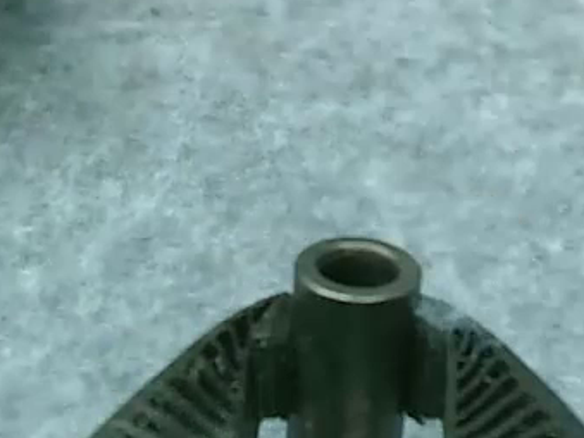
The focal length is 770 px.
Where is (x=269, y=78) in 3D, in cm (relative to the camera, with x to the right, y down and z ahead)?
(-0.5, -3.1, 17.0)

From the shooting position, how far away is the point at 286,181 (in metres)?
0.17

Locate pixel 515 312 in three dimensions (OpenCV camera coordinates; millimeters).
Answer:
(45, 19, 154)

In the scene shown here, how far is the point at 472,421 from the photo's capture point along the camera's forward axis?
0.321ft

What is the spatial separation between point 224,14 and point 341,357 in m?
0.09

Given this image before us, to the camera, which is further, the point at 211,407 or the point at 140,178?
the point at 140,178

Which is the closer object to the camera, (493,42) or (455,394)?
(455,394)

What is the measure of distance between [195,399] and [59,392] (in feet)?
0.29

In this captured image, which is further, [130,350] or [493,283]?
[130,350]

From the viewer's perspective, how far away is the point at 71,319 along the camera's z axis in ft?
0.59

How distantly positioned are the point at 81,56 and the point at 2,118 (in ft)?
0.08

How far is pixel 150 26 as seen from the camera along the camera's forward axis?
0.18 m

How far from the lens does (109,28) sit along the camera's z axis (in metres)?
0.18

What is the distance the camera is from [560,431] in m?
0.09

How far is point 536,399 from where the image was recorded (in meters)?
0.10

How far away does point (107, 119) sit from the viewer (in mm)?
180

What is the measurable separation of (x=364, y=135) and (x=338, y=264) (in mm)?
49

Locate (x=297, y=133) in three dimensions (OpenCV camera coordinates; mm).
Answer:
(1, -18, 168)

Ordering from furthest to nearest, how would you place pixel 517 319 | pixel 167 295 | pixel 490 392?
pixel 167 295 → pixel 517 319 → pixel 490 392

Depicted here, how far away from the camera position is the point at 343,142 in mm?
165

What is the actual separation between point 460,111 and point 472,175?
0.54 inches

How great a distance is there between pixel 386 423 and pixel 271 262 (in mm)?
58

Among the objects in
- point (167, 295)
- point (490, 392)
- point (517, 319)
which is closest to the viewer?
point (490, 392)
